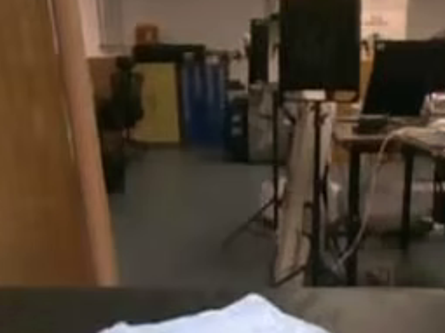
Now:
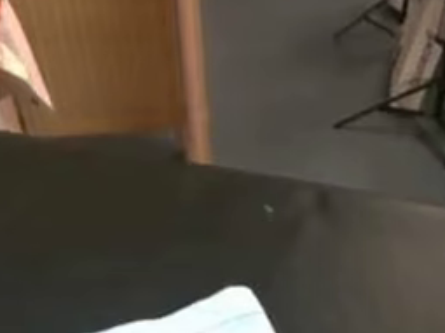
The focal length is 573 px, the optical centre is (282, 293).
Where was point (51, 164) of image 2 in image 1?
[47, 297]
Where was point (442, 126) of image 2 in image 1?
hidden
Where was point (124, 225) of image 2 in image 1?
[104, 317]
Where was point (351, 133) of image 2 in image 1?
hidden
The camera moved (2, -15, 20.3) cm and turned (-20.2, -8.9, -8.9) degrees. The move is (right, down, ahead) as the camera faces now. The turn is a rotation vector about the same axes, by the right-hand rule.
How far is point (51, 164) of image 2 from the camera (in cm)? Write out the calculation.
In image 1: (47, 297)
Lens distortion: small
Corrected for the turn = (47, 297) rotated by (20.2, 8.9, 8.9) degrees = (151, 61)
Parallax in y = 61 - 164 = -103 px
Pixels from centre = 61 - 293 = -232 px
Depth = (focal length * move down - pixels from centre * move ahead) / parallax = (573 * (-15) - (-232) * 20.3) / (-103) = (-8595 - (-4709.6)) / (-103) = -3885.4 / (-103) = 37.7 cm
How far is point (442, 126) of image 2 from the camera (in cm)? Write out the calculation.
In image 1: hidden, so can't triangulate
Depth by eye: about 220.6 cm
